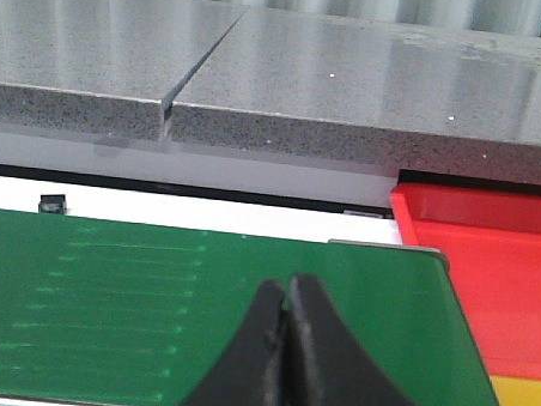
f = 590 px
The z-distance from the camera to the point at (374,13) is 39.2 inches.
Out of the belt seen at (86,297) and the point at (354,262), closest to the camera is the belt seen at (86,297).
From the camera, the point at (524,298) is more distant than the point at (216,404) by 15.3 inches.
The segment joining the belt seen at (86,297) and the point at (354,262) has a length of 6.2 inches.
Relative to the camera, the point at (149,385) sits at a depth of 10.5 inches.
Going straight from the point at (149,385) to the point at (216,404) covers 8.1 inches.
